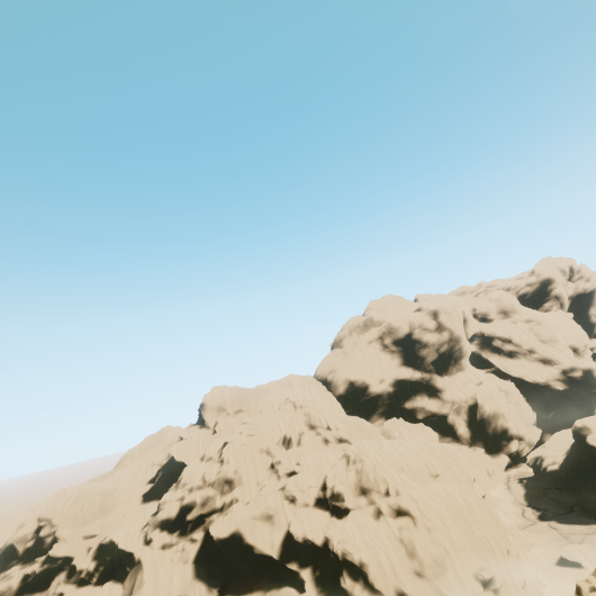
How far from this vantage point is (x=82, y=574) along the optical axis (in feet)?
161

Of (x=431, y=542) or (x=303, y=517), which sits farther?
(x=303, y=517)

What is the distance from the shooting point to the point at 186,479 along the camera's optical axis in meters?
52.9

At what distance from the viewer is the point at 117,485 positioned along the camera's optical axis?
6265 centimetres

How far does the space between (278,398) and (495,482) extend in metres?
42.5

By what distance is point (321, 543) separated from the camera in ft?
126

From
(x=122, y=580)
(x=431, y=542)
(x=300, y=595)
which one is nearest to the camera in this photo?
(x=431, y=542)

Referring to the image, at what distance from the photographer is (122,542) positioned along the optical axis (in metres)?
48.7

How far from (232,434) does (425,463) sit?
97.6 feet

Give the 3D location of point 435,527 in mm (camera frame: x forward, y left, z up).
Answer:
(33089, -12463, -21471)

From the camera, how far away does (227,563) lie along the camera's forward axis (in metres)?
45.2

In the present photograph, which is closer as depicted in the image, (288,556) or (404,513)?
(404,513)

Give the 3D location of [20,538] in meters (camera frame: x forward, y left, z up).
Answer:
(54.74, 43.49, -38.40)

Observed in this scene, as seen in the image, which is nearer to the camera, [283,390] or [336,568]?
[336,568]

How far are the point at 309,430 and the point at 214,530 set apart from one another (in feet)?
73.0

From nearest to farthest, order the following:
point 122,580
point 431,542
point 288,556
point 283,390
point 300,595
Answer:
1. point 431,542
2. point 300,595
3. point 288,556
4. point 122,580
5. point 283,390

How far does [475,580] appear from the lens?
100ft

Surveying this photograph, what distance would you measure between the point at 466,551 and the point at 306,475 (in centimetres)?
2056

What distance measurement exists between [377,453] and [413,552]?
12233mm

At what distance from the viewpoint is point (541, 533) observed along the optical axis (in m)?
47.5

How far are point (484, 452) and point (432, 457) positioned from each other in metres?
28.8

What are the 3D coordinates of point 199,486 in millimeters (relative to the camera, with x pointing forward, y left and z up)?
(51169, 14289, -27876)

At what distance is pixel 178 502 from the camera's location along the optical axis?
50814 millimetres
